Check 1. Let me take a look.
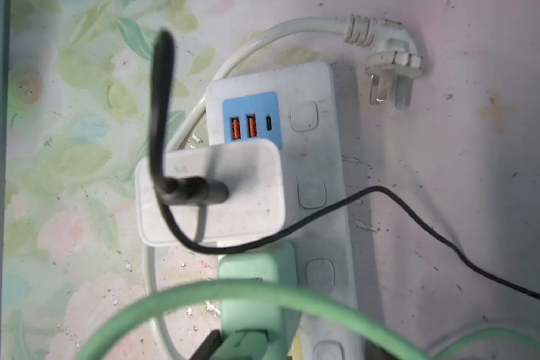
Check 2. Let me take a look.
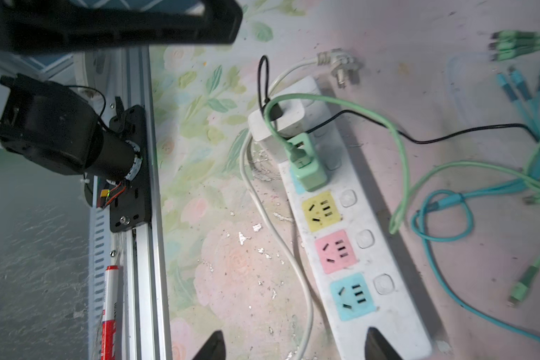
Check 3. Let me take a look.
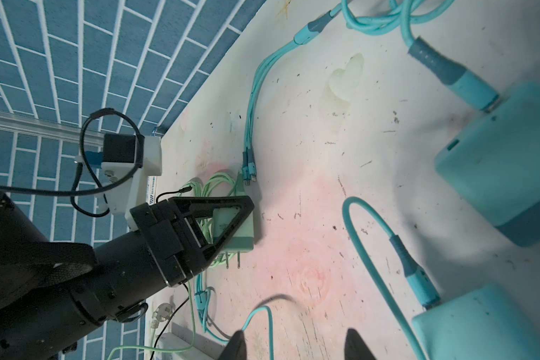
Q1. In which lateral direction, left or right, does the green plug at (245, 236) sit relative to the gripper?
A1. left

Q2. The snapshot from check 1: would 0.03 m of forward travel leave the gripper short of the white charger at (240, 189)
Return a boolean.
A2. false

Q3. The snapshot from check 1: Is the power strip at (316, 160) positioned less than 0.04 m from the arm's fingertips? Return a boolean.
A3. false

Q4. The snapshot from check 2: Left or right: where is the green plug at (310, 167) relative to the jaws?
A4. right

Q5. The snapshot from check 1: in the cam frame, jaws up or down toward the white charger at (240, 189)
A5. up

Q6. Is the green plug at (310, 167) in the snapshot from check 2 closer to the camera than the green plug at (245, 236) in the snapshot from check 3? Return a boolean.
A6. true

